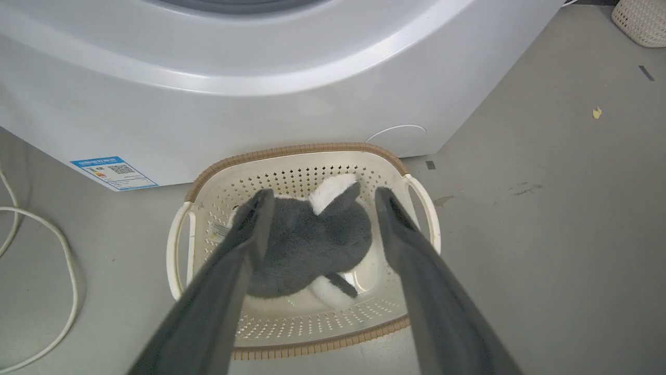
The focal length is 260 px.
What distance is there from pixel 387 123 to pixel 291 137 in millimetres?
145

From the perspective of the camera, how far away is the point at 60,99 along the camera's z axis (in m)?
0.251

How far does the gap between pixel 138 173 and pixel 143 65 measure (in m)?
0.218

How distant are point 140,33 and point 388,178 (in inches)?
13.01

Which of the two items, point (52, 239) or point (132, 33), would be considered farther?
point (52, 239)

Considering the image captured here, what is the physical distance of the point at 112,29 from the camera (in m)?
0.218

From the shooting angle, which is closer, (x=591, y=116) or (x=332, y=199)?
(x=332, y=199)

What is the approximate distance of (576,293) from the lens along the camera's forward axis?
1.445ft

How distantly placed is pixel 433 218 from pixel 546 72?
69.6 cm

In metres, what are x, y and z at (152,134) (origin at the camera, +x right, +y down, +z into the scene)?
(-0.228, -0.059, 0.324)

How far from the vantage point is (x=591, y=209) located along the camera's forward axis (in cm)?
51.4

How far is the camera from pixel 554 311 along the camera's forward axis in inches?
16.80

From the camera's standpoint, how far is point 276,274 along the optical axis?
31.9 cm

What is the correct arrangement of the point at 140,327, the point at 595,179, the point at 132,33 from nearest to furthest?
the point at 132,33
the point at 140,327
the point at 595,179

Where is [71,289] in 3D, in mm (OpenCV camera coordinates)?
(-432, 184, 407)

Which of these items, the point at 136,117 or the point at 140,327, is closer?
the point at 136,117

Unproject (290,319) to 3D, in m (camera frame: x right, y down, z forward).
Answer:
(-0.056, 0.202, 0.365)

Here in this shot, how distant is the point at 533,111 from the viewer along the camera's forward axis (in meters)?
0.615

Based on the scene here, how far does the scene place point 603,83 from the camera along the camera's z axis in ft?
2.198

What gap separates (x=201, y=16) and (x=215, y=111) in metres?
0.105

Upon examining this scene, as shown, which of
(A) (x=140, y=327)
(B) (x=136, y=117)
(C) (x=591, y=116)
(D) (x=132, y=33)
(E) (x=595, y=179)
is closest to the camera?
(D) (x=132, y=33)

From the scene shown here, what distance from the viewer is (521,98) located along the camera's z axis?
629mm

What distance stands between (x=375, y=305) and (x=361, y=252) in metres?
0.075
